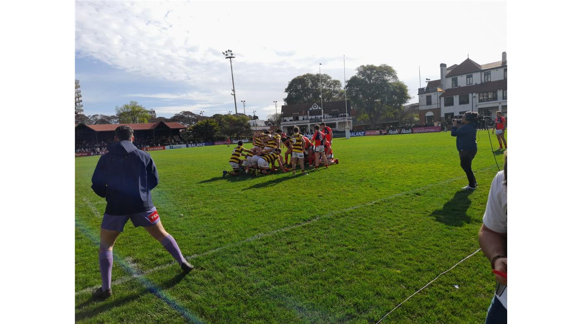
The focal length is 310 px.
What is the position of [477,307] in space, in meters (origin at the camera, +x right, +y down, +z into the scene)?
(1.48, 1.15, 2.49)

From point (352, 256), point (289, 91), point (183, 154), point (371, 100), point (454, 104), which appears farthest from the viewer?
point (289, 91)

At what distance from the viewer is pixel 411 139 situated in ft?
74.7

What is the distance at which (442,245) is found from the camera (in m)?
3.65

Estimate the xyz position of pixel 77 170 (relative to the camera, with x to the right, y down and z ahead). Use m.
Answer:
(-4.06, 0.17, 5.98)

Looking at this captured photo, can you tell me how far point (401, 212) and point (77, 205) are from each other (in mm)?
6762

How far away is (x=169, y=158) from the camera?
57.4ft

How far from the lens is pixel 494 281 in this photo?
9.34 ft

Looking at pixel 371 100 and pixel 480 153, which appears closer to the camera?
pixel 480 153

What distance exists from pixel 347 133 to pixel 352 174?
2602 centimetres

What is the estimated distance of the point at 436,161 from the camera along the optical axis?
10203 millimetres

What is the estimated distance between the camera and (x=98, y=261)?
383 centimetres

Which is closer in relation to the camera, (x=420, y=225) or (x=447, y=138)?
(x=420, y=225)

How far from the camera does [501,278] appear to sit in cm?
128

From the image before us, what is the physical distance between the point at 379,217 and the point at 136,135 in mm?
3669

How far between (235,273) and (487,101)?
5534mm

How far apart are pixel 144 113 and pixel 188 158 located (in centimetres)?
1440

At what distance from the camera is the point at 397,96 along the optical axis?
3422 cm

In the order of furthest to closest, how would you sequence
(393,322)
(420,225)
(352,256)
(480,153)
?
1. (480,153)
2. (420,225)
3. (352,256)
4. (393,322)

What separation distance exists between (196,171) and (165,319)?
9596 millimetres

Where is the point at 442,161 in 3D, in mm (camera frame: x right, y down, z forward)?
(4866, -7, 10109)

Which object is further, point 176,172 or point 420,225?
point 176,172

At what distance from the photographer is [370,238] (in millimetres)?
3986
